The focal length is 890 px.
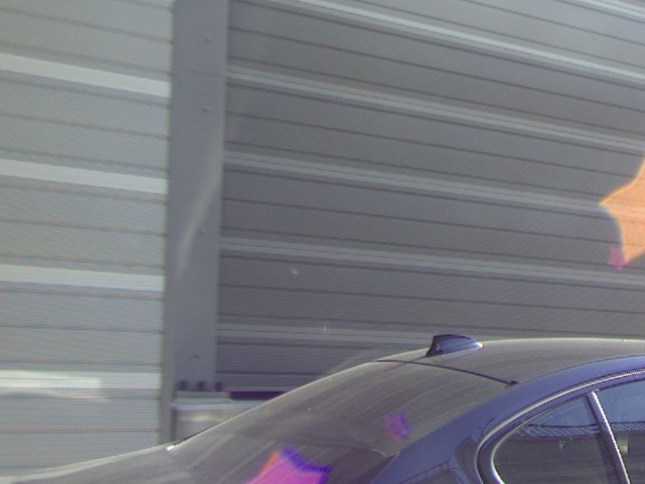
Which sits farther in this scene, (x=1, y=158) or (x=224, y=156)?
(x=224, y=156)

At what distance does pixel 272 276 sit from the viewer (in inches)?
221

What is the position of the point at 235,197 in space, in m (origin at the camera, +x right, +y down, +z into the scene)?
(-0.49, -0.25, 5.62)

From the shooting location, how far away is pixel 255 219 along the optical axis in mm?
5612

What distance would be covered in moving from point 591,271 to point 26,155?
12.3ft

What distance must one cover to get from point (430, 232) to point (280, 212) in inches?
39.5

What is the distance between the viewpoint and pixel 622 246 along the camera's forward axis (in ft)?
21.2

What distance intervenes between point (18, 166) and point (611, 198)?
3.95 metres

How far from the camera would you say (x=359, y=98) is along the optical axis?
19.3 ft

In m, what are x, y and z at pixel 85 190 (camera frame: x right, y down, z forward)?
(-1.18, -0.24, 4.96)

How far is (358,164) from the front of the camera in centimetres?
582

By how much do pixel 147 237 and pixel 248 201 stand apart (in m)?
0.77

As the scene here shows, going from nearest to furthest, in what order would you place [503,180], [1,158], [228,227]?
[1,158]
[228,227]
[503,180]

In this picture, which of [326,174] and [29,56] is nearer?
[29,56]

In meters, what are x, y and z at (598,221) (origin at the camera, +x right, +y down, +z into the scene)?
(2.05, -0.17, 6.40)

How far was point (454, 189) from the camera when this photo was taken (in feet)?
19.9

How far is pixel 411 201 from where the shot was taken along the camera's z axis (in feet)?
19.4

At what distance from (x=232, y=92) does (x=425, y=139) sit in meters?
1.27

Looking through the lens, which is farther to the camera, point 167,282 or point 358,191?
point 358,191

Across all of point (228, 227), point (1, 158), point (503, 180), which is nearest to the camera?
point (1, 158)

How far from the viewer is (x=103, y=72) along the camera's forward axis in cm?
506

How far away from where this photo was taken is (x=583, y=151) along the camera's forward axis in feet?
21.0

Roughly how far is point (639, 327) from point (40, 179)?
4.16 metres
